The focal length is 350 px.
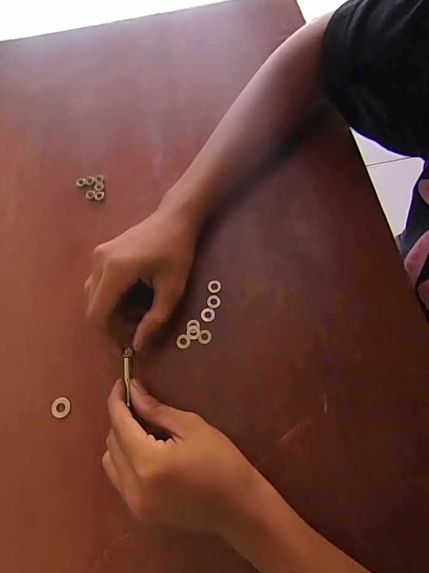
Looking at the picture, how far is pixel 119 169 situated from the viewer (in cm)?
39.4

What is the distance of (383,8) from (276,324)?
27.7cm

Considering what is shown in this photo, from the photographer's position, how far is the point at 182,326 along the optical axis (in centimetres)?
33.2

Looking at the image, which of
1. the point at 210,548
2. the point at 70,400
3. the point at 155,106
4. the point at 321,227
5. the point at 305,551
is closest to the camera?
the point at 305,551

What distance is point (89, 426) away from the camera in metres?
0.30

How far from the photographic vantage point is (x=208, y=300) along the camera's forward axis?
1.115 feet

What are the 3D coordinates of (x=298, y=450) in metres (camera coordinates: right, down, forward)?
(0.071, 0.139, 0.293)

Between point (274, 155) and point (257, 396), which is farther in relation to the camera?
point (274, 155)

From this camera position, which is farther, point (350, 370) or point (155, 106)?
point (155, 106)

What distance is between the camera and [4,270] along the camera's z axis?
0.36 metres

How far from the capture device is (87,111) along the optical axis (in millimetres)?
423

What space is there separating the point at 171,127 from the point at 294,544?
0.42 m

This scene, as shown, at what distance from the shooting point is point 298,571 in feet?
0.77

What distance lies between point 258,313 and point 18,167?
0.33 meters

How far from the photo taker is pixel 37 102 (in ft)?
1.41

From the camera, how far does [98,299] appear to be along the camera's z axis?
0.28m

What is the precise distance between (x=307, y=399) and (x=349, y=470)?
64 millimetres

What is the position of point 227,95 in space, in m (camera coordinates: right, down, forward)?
(0.017, -0.245, 0.444)

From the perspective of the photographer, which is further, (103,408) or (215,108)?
(215,108)

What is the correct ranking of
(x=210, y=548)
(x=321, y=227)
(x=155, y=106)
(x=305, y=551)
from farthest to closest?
(x=155, y=106) → (x=321, y=227) → (x=210, y=548) → (x=305, y=551)

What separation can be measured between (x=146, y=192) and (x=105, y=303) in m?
0.16

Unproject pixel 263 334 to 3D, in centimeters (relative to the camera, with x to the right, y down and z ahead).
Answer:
(4.6, 4.5, 32.9)

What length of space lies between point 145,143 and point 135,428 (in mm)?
311
